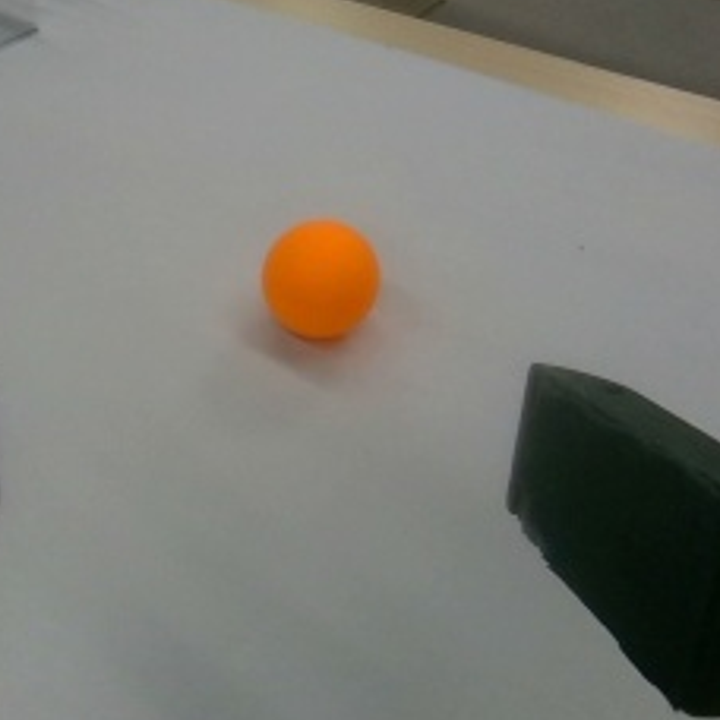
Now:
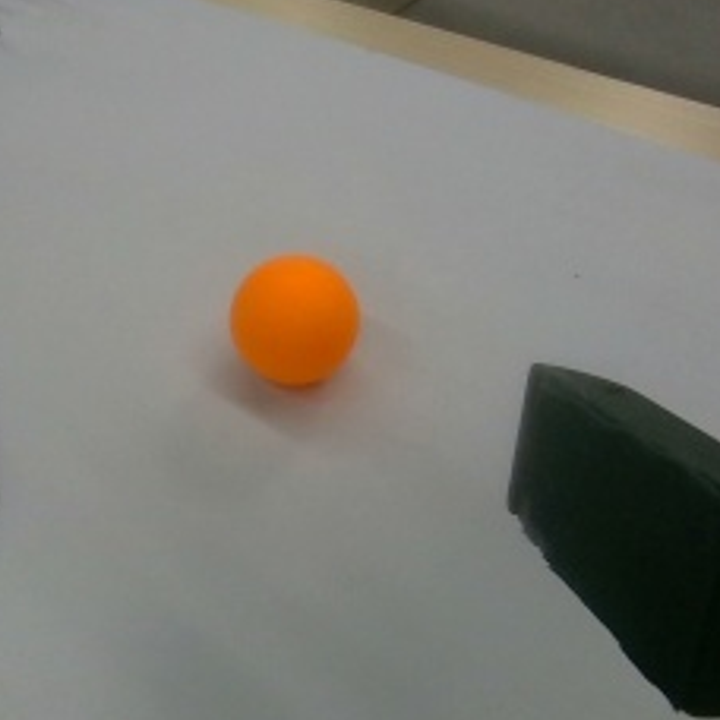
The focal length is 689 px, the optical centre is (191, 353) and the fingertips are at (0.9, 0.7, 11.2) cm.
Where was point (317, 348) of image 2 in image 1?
[341, 305]
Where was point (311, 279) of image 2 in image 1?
[336, 242]
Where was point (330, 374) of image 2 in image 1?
[352, 329]
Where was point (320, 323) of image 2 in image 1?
[344, 282]
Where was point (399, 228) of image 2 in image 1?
[416, 206]
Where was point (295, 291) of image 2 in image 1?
[322, 253]
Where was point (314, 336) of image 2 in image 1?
[338, 294]
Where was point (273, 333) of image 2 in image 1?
[301, 291]
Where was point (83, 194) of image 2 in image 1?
[119, 176]
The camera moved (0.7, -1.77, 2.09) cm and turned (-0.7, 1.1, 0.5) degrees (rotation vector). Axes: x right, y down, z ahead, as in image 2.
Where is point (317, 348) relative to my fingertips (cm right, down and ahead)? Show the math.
In image 1: (341, 305)
Lens distortion: small
Corrected for the turn = (341, 305) rotated by (0.7, -1.1, -0.5) degrees = (327, 295)
Disparity in y = 295 - 348 = -53 px
Pixels from centre = 295 - 353 = -58 px
Depth = (focal length * move down - pixels from centre * move ahead) / disparity = (689 * (-1.77) - (-58) * 2.09) / (-53) = (-1219.53 - (-121.22)) / (-53) = -1098.31 / (-53) = 20.7 cm
Right of the camera = (x - centre x) * depth / focal length = (317 - 191) * 20.7 / 689 = 3.8 cm
Down from the camera = (y - centre y) * depth / focal length = (348 - 353) * 20.7 / 689 = -0.2 cm
Offset = (right, down, depth) - fingertips = (3.8, -0.2, 20.7) - (0.9, 0.7, 11.2) = (2.9, -0.9, 9.5) cm
Between the fingers? no
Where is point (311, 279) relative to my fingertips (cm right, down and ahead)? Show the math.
In image 1: (336, 242)
Lens distortion: small
Corrected for the turn = (336, 242) rotated by (0.7, -1.1, -0.5) degrees = (322, 233)
Disparity in y = 233 - 279 = -46 px
Pixels from centre = 233 - 353 = -120 px
Depth = (focal length * move down - pixels from centre * move ahead) / disparity = (689 * (-1.77) - (-120) * 2.09) / (-46) = (-1219.53 - (-250.8)) / (-46) = -968.73 / (-46) = 21.1 cm
Right of the camera = (x - centre x) * depth / focal length = (311 - 191) * 21.1 / 689 = 3.7 cm
Down from the camera = (y - centre y) * depth / focal length = (279 - 353) * 21.1 / 689 = -2.3 cm
Offset = (right, down, depth) - fingertips = (3.7, -2.3, 21.1) - (0.9, 0.7, 11.2) = (2.8, -3.0, 9.9) cm
Between the fingers? no
